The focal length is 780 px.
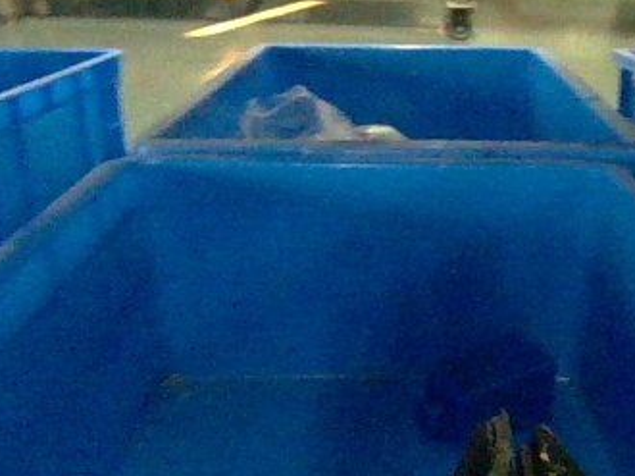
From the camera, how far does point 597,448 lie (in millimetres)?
445

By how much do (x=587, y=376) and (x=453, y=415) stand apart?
100mm

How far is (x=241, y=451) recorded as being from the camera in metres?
0.479

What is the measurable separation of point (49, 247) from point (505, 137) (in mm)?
659

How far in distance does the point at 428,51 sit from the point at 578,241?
0.496 meters

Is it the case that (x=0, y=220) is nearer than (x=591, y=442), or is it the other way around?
(x=591, y=442)

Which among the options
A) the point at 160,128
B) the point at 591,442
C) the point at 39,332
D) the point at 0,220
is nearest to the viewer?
the point at 39,332

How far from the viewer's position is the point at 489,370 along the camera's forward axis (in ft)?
1.505

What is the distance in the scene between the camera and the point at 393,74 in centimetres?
93.8

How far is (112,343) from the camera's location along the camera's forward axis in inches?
18.31

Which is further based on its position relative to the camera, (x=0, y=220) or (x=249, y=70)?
(x=249, y=70)

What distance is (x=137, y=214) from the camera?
513 millimetres

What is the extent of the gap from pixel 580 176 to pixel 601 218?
34mm

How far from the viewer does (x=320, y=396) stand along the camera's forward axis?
1.723 ft

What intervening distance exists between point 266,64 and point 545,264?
1.698ft

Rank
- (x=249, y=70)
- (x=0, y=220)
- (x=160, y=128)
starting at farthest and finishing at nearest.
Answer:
(x=249, y=70) → (x=0, y=220) → (x=160, y=128)

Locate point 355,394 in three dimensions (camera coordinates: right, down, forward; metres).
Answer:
(0.026, 0.105, 0.524)

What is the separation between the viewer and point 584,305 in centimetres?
48.8

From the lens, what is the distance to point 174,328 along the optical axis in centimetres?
54.5

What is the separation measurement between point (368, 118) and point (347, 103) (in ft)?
0.102

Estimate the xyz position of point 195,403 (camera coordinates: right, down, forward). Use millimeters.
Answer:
(-79, 110, 526)

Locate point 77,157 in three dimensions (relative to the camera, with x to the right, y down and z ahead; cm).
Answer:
(-24.5, -8.3, 87.0)

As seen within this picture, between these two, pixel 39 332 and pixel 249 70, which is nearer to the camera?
pixel 39 332
